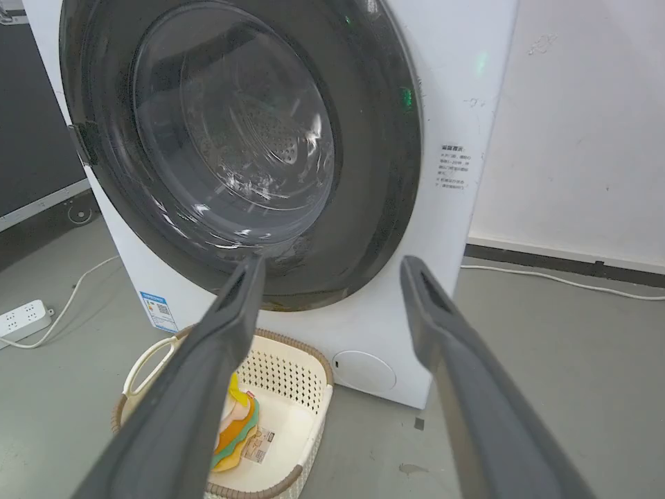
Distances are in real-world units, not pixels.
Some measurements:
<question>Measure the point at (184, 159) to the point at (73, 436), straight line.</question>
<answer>about 54.9 cm</answer>
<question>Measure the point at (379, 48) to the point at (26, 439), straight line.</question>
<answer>about 85.7 cm</answer>
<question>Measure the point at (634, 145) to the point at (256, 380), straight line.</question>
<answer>about 93.9 cm</answer>
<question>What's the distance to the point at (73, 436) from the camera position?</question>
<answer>about 59.3 cm</answer>
